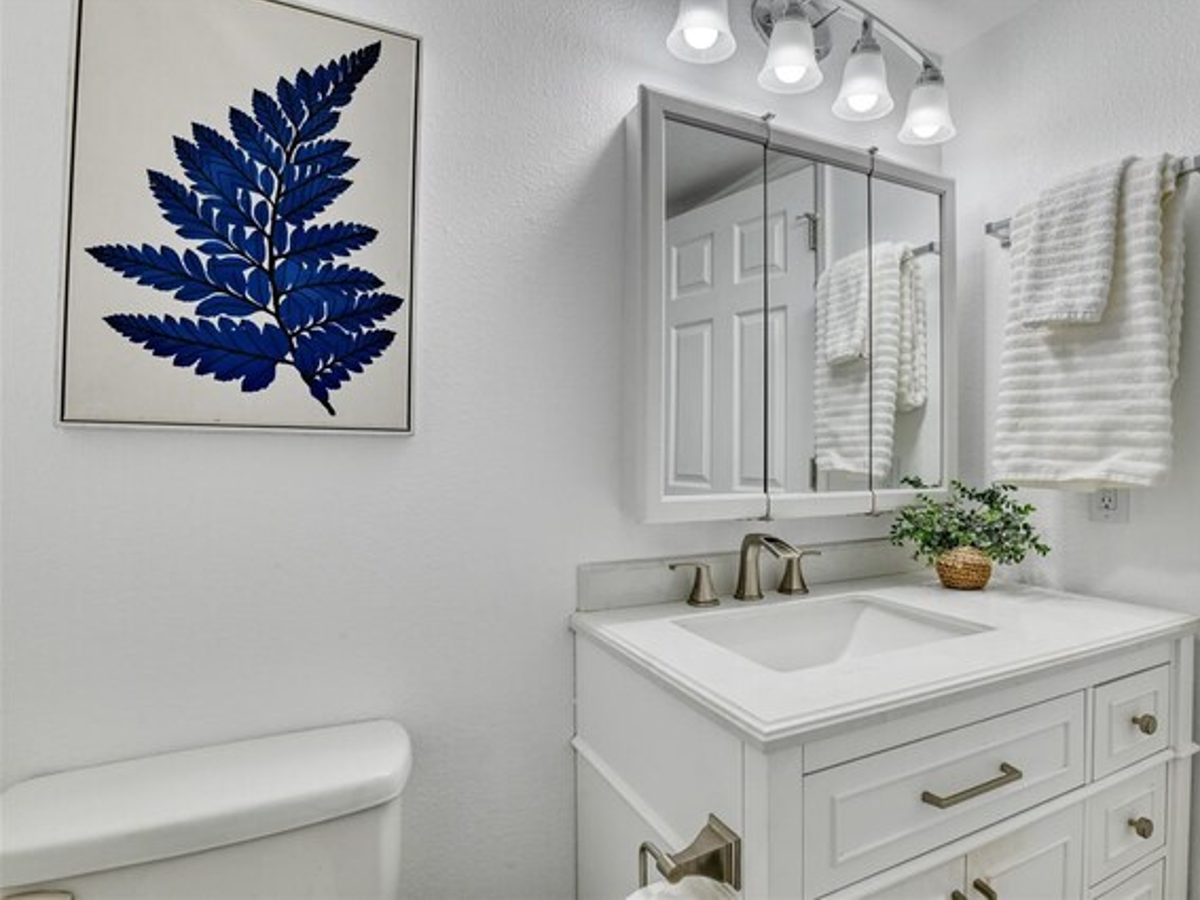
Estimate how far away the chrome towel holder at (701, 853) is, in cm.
81.2
